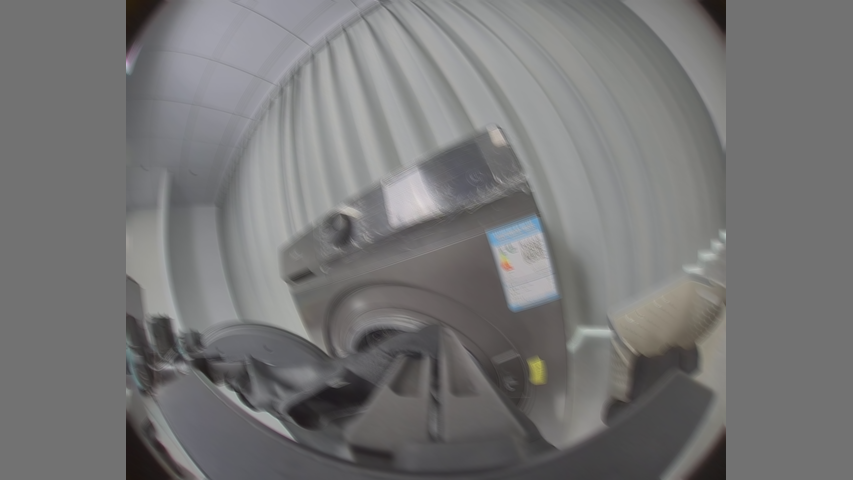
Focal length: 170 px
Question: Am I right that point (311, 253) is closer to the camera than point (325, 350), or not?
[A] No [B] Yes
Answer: [B]

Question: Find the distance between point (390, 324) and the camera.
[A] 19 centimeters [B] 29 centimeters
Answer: [B]

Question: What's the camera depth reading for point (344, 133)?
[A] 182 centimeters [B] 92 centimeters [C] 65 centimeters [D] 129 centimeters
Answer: [B]

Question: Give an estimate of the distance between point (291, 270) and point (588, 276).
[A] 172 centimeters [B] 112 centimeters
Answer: [B]

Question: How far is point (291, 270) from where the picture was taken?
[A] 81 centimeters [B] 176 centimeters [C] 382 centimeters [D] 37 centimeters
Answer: [D]

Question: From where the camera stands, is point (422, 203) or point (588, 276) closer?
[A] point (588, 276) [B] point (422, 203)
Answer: [B]

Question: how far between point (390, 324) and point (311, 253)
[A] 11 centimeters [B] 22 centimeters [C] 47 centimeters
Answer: [B]

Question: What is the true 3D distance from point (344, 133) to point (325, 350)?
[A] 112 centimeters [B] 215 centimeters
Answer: [A]

